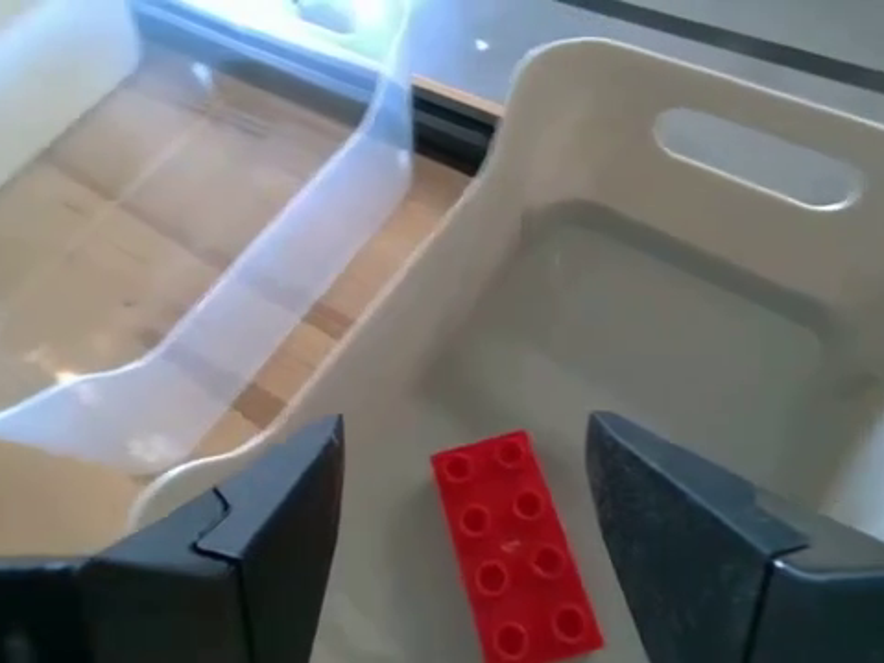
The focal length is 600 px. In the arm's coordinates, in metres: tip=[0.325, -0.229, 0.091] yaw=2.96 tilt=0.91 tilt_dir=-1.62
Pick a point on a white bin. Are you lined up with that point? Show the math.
White bin: at (739, 351)
Where the gripper would land if lowered straight down: (491, 518)
Offset right in the image ≈ 0.088 m
Offset up in the image ≈ 0.062 m
Image right, in the arm's axes = (cos(yaw), sin(yaw)) = (cos(2.96), sin(2.96)) = (-0.984, 0.181)
Image up, in the arm's axes = (-sin(yaw), cos(yaw)) = (-0.181, -0.984)
Move = offset right × image right + offset up × image up = 0.088 × (-0.984, 0.181) + 0.062 × (-0.181, -0.984) = (-0.098, -0.045) m
New position = tip + move = (0.325, -0.229) + (-0.098, -0.045) = (0.227, -0.274) m
Length of the move = √((-0.098)² + (-0.045)²) = 0.108 m
Lined up (within 0.02 m)? 0.108 ≥ 0.02, so no
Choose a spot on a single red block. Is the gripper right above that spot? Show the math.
Single red block: at (512, 543)
Where the gripper would land if lowered straight down: (491, 518)
Offset right in the image ≈ 0.005 m
Offset up in the image ≈ -0.006 m
Image right, in the arm's axes = (cos(yaw), sin(yaw)) = (cos(2.96), sin(2.96)) = (-0.984, 0.181)
Image up, in the arm's axes = (-sin(yaw), cos(yaw)) = (-0.181, -0.984)
Move = offset right × image right + offset up × image up = 0.005 × (-0.984, 0.181) + (-0.006) × (-0.181, -0.984) = (-0.004, 0.007) m
New position = tip + move = (0.325, -0.229) + (-0.004, 0.007) = (0.321, -0.222) m
Length of the move = √((-0.004)² + 0.007²) = 0.008 m
Lined up (within 0.02 m)? 0.008 < 0.02, so yes
